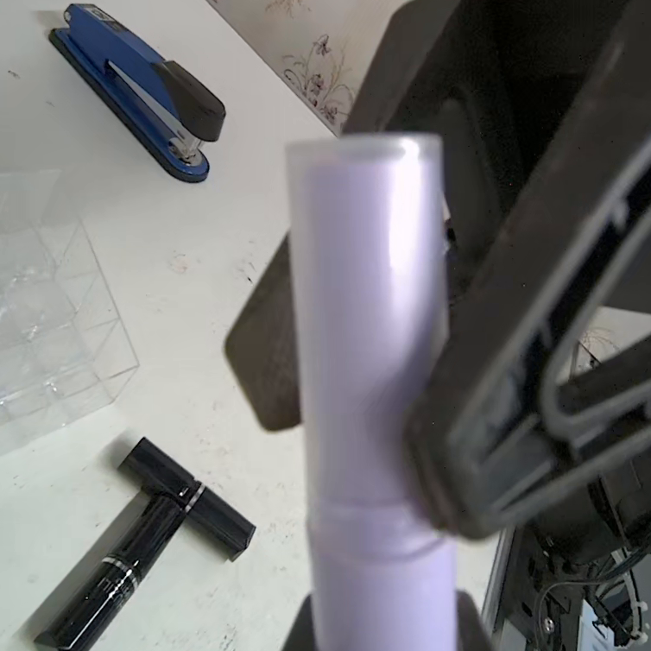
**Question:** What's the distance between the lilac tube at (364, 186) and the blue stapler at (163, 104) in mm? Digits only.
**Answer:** 447

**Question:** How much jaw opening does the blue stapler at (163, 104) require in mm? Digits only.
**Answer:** 61

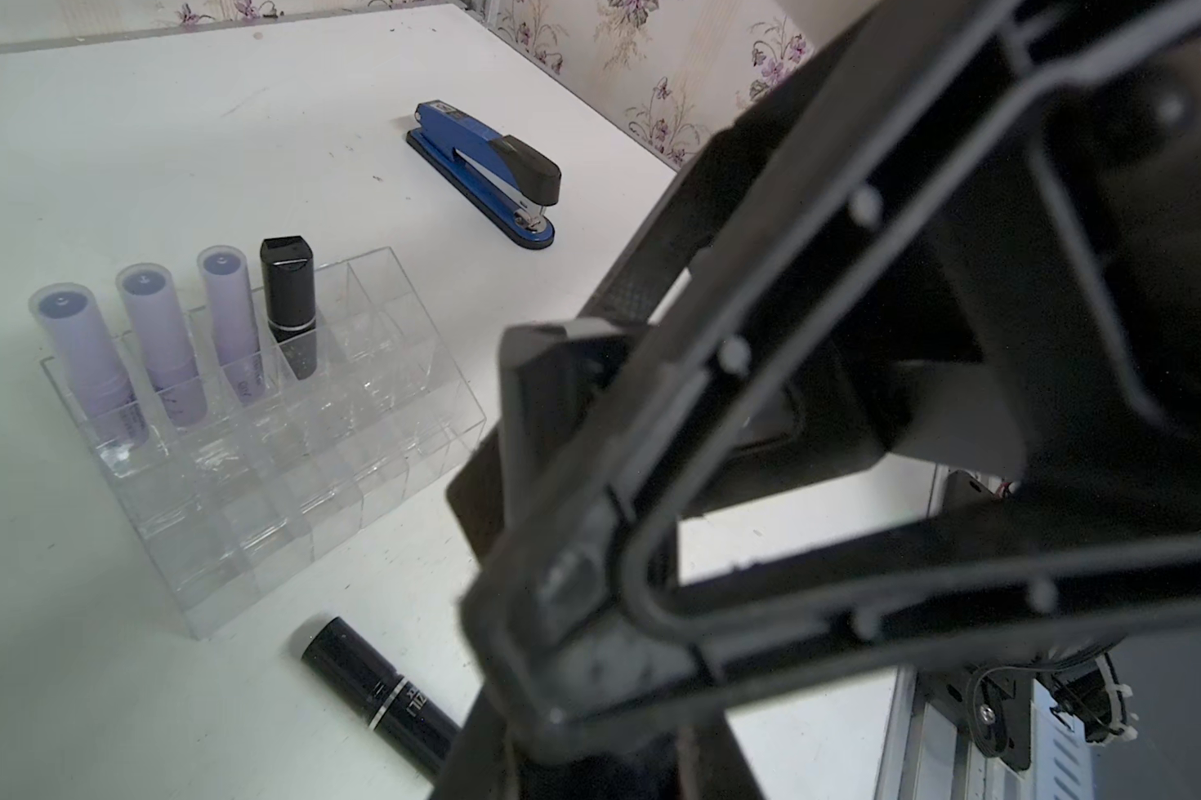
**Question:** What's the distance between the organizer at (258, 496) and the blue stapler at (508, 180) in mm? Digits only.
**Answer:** 273

